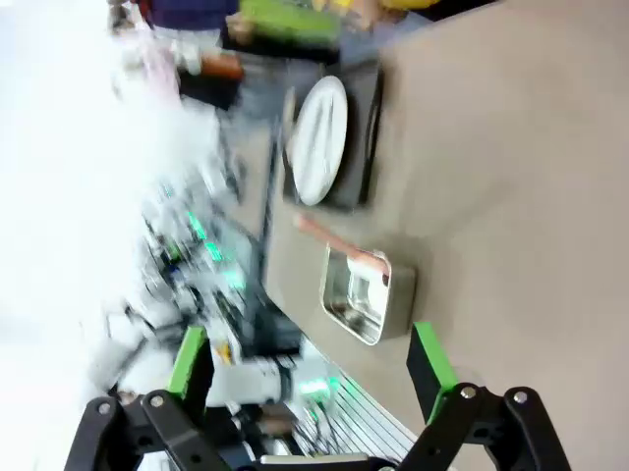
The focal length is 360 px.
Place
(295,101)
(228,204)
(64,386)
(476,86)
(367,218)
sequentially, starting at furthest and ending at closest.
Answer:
(64,386), (228,204), (295,101), (367,218), (476,86)

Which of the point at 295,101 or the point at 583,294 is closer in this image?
the point at 583,294

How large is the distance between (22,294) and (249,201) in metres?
3.48

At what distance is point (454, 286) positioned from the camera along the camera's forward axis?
41.8 centimetres

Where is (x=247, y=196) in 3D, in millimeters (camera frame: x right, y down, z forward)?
(-446, -296, 2299)

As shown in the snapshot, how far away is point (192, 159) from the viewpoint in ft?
14.09

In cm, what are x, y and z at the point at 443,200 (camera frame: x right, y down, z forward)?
(16.8, -5.4, 44.6)

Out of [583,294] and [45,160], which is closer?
[583,294]

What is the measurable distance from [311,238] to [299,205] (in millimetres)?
122

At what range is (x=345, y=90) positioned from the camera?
0.69m

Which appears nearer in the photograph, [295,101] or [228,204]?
[295,101]

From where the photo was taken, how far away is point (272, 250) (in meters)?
1.05

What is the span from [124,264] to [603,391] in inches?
178.31

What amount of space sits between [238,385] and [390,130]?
705 mm

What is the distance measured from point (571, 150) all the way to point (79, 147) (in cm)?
465.6

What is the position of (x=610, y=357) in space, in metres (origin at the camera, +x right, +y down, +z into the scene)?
(0.259, 0.102, 0.223)

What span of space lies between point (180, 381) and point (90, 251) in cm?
446.3

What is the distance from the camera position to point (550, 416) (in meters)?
0.27

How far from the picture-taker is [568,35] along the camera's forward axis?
0.26m

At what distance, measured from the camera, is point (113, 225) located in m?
3.84

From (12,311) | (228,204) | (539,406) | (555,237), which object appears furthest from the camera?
(12,311)

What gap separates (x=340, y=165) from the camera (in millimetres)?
704

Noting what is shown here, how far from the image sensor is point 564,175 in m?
0.29
